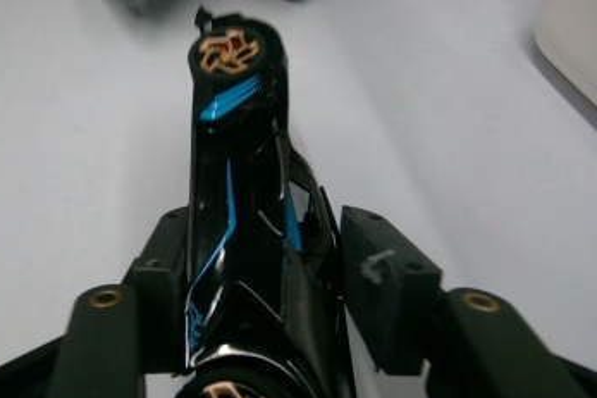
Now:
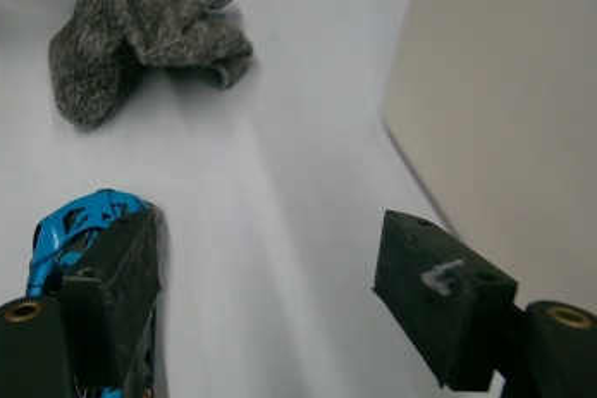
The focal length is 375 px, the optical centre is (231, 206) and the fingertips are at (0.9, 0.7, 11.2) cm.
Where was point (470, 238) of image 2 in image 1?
out of view
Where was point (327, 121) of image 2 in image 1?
[446, 45]
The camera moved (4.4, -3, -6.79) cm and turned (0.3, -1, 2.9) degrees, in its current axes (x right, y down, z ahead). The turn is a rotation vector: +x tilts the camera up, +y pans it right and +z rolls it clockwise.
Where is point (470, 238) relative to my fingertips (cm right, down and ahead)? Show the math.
Match in image 1: out of view, so can't triangulate
Estimated depth ≈ 19.7 cm
Right of the camera = (x - centre x) × depth / focal length = (470 - 231) × 19.7 / 375 = 12.6 cm
Down from the camera = (y - centre y) × depth / focal length = (238 - 206) × 19.7 / 375 = 1.7 cm
From the fingertips = (right, down, depth) - fingertips = (12.6, 1.7, 19.7) - (0.9, 0.7, 11.2) = (11.7, 1.0, 8.5) cm
Would closing now pinch that exact spot? no
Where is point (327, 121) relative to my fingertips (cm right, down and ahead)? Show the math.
Match in image 1: (446, 45)
Lens distortion: small
With the camera's turn undone = (446, 45) rotated by (-0.3, 1, -2.9) degrees = (446, 35)
Parallax in x = 446 - 327 = 119 px
Pixels from centre = 446 - 231 = 215 px
Depth = (focal length × move right - pixels from centre × move ahead) / parallax = (375 × 4.4 - 215 × (-6.79)) / 119 = (1650 - (-1459.85)) / 119 = 3109.85 / 119 = 26.1 cm
Right of the camera = (x - centre x) × depth / focal length = (327 - 231) × 26.1 / 375 = 6.7 cm
Down from the camera = (y - centre y) × depth / focal length = (121 - 206) × 26.1 / 375 = -5.9 cm
From the fingertips = (right, down, depth) - fingertips = (6.7, -5.9, 26.1) - (0.9, 0.7, 11.2) = (5.8, -6.6, 14.9) cm
Would closing now pinch that exact spot? no
